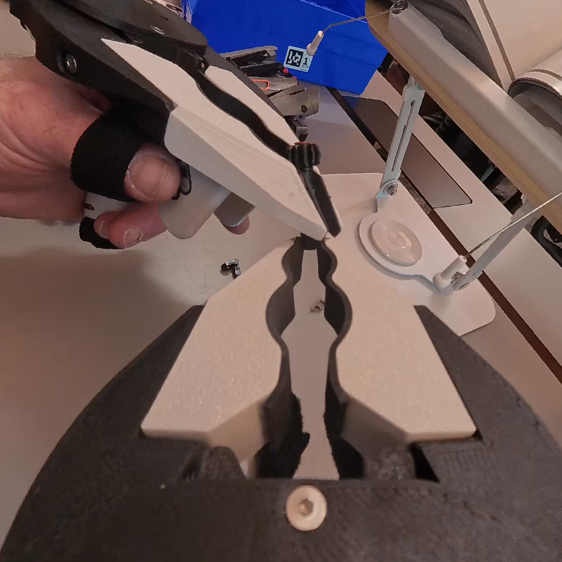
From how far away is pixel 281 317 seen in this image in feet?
0.335

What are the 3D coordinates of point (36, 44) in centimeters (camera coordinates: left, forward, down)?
(8.2, 12.2, -8.1)

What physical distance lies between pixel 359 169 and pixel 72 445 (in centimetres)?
43.1

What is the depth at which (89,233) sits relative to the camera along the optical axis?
7.53 inches

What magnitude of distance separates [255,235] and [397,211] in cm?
18.4

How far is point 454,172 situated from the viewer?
1.658 feet

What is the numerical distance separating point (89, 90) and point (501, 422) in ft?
0.609

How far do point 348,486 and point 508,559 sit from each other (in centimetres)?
2.2

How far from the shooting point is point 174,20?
172mm

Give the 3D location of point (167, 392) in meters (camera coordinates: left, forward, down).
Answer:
(0.023, 0.073, 0.023)

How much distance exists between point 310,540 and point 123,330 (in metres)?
0.217

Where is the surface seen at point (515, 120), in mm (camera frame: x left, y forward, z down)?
(-134, 179, -91)

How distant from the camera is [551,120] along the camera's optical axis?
0.571ft

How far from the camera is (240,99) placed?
0.151m

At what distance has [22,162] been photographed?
153mm

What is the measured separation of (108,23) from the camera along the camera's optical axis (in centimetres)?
13.4

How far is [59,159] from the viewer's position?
0.481 ft

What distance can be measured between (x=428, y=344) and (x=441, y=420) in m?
0.021
